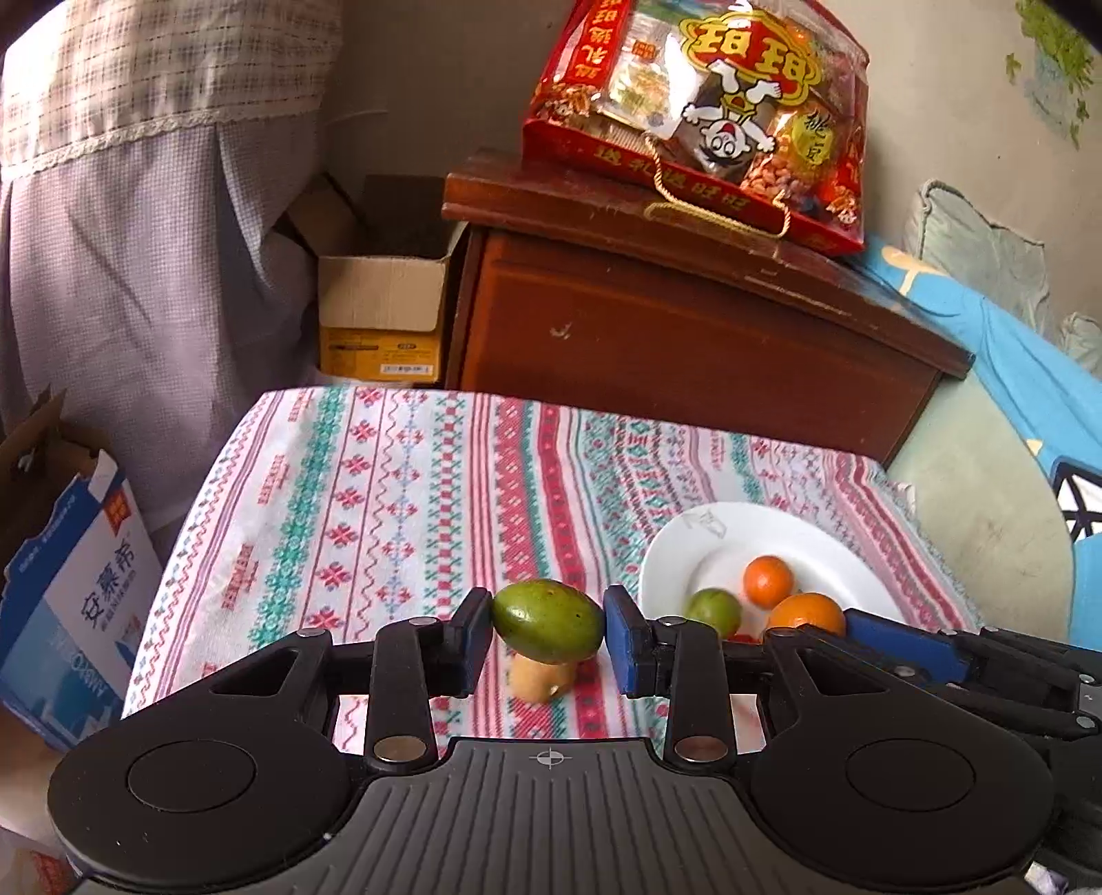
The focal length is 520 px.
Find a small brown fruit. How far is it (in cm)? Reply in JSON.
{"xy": [541, 679], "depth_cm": 20.9}
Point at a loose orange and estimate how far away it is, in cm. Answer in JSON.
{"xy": [768, 580], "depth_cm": 27.9}
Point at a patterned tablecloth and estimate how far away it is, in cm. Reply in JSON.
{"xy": [386, 496], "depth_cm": 29.6}
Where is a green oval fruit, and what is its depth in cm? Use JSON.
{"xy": [549, 622], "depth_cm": 13.5}
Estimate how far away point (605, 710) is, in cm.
22.3
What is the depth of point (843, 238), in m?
0.482
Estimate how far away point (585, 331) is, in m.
0.362
